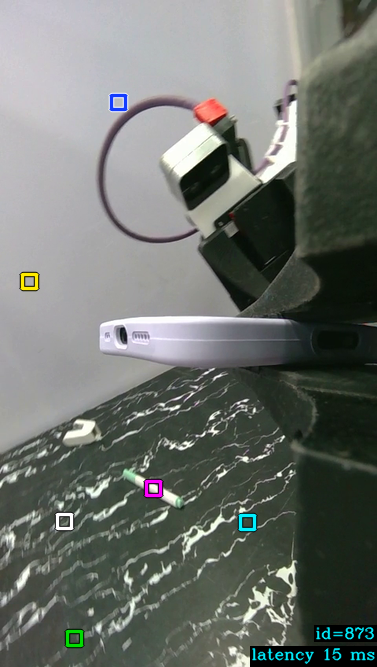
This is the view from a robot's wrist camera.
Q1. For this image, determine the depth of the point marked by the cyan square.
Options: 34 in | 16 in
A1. 16 in

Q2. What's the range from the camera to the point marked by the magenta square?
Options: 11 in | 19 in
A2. 19 in

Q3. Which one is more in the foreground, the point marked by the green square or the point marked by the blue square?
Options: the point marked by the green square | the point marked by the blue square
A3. the point marked by the green square

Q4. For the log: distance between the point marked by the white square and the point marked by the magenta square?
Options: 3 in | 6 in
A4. 6 in

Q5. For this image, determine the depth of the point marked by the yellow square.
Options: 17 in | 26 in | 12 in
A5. 26 in

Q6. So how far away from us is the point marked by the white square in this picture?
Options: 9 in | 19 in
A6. 19 in

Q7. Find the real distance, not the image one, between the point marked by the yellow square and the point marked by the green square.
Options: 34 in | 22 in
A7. 22 in

